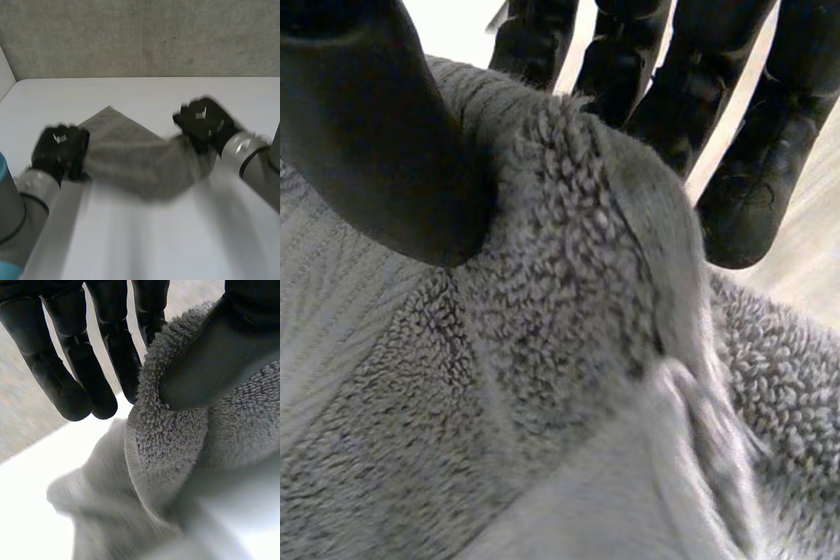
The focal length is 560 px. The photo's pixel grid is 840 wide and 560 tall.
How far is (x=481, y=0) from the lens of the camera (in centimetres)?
86.9

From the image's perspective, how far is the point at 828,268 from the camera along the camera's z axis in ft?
1.959

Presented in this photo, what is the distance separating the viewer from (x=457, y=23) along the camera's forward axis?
0.889 metres

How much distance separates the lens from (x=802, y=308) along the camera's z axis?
2.004 feet

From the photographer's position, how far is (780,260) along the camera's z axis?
62.7 cm
